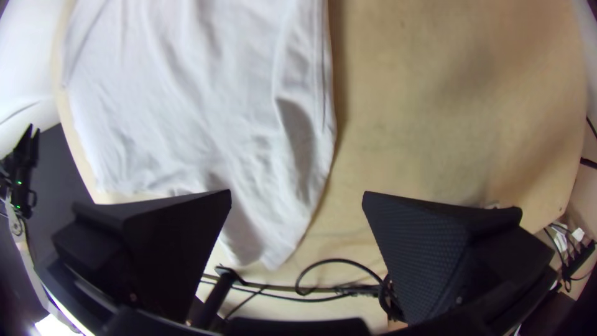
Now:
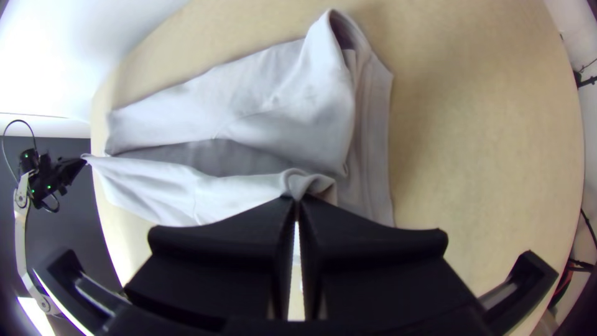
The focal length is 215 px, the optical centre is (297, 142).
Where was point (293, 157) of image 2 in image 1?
out of view
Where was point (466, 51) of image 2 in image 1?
out of view
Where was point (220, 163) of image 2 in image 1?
out of view
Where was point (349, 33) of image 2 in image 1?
out of view
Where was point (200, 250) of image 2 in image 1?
on the gripper
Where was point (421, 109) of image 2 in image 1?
out of view
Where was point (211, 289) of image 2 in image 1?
on the gripper
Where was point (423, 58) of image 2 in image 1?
out of view
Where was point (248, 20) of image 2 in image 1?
out of view
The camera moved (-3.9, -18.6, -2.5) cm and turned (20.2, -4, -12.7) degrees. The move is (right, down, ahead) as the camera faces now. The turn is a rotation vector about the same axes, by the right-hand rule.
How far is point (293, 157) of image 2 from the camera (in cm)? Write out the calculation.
Match in image 1: out of view, so can't triangulate
Depth ~ 19.0 cm
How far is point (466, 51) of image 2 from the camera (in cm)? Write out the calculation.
Match in image 1: out of view, so can't triangulate
Depth ~ 14.7 cm
